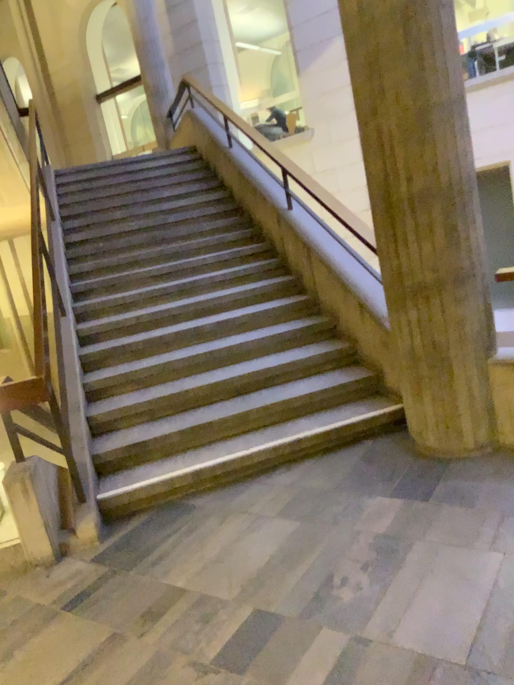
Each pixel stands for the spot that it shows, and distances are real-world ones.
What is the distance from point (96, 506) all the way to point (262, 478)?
0.95 meters

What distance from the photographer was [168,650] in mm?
2080

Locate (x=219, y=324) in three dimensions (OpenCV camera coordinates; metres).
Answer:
(-0.29, -0.09, 4.58)

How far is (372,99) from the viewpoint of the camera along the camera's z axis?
111 inches

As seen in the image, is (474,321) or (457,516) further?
(474,321)

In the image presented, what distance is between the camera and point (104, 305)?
4797 mm

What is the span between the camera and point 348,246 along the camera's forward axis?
13.8 feet

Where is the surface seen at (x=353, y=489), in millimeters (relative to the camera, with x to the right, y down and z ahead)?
(509, 807, 2945)

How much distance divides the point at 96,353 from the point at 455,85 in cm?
297

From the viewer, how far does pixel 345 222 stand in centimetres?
399

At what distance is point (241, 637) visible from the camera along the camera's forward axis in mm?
2064

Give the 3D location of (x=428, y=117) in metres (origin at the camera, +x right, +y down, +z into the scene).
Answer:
(0.83, -1.05, 2.73)

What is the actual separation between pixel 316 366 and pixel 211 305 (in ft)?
3.88

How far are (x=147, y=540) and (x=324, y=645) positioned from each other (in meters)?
1.22

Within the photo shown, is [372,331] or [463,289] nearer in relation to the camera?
[463,289]

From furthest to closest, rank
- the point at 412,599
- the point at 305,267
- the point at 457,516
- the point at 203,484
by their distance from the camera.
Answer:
the point at 305,267 → the point at 203,484 → the point at 457,516 → the point at 412,599

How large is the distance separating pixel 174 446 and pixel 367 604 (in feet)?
5.88

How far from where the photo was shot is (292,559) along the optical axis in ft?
8.05

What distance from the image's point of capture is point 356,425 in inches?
139

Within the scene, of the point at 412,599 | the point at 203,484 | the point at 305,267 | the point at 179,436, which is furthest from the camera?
the point at 305,267

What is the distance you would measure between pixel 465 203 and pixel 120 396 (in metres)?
2.50

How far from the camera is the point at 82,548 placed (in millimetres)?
2889
